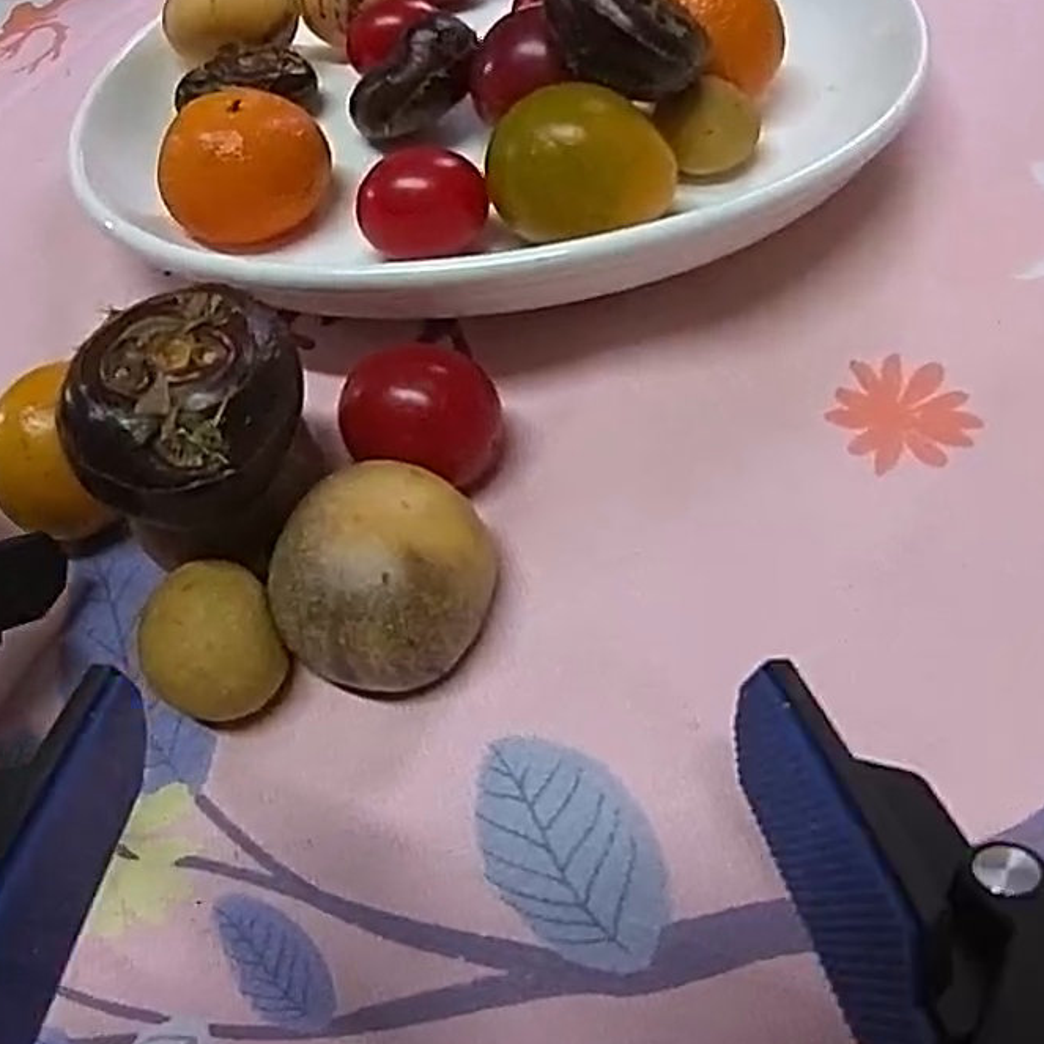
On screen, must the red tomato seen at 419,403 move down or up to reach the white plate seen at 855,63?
up
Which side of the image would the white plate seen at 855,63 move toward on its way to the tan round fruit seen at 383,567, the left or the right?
left
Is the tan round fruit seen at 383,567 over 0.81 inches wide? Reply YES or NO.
YES
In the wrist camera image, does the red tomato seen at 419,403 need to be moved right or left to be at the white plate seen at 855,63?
right
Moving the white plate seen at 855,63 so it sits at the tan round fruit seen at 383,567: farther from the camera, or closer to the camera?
closer
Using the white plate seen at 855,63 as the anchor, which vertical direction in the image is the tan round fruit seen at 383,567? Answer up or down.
down
